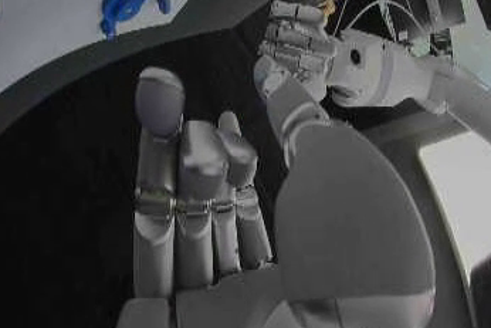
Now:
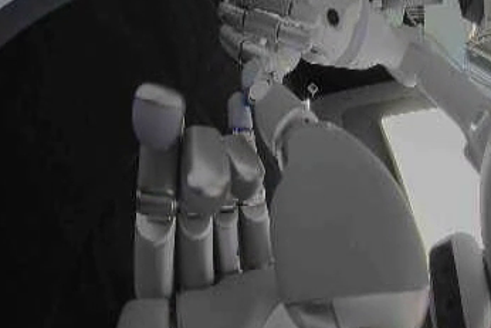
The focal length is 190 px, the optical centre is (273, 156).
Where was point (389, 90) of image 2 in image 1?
[422, 121]
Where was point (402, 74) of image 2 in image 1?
[431, 103]
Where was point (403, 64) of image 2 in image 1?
[431, 93]
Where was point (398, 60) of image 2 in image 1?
[425, 90]
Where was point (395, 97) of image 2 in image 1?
[429, 127]
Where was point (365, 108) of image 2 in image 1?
[401, 141]
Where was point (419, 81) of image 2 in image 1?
[448, 107]
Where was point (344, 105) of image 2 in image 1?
[379, 142]
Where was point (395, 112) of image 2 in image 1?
[430, 141]
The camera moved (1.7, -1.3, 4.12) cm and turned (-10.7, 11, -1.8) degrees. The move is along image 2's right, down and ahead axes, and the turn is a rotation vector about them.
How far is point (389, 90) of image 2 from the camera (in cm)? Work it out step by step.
Match in image 1: (422, 121)
Lens distortion: too large to triangulate
Estimated depth: about 216.7 cm
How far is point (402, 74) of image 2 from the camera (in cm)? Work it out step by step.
Match in image 1: (431, 103)
Lens distortion: too large to triangulate
Estimated depth: about 38.4 cm
